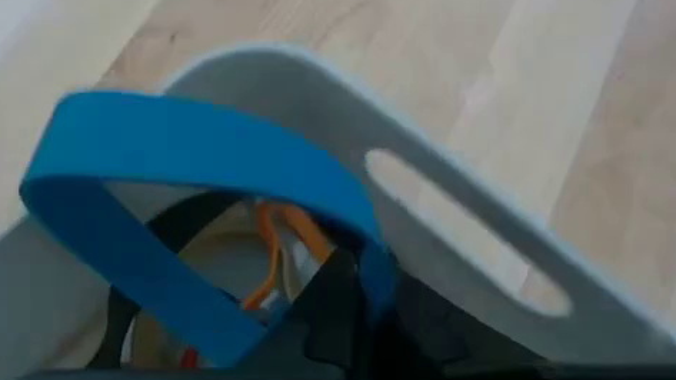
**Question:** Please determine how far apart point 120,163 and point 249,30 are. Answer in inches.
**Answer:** Roughly 5.8 in

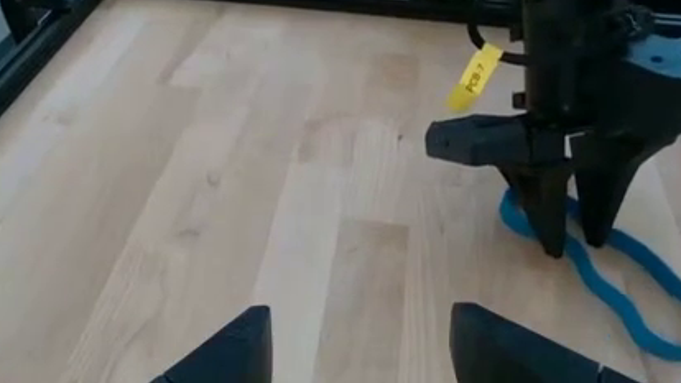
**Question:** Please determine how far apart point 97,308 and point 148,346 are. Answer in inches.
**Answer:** Roughly 1.7 in

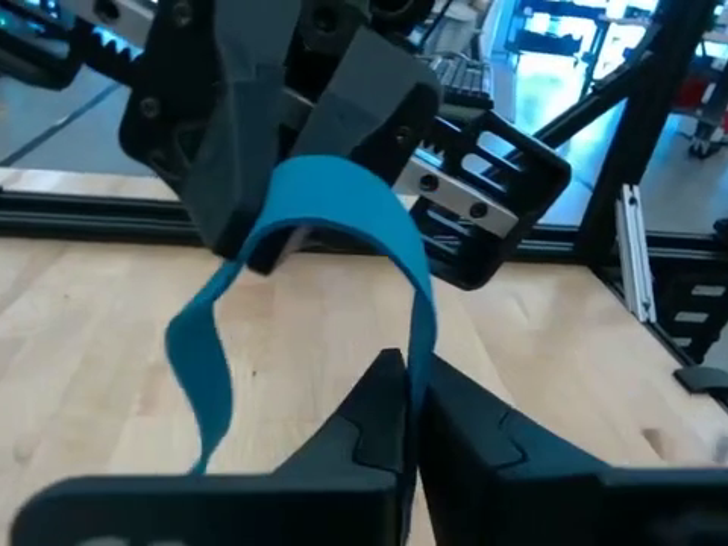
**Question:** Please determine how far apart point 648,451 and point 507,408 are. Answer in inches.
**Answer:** Roughly 13.9 in

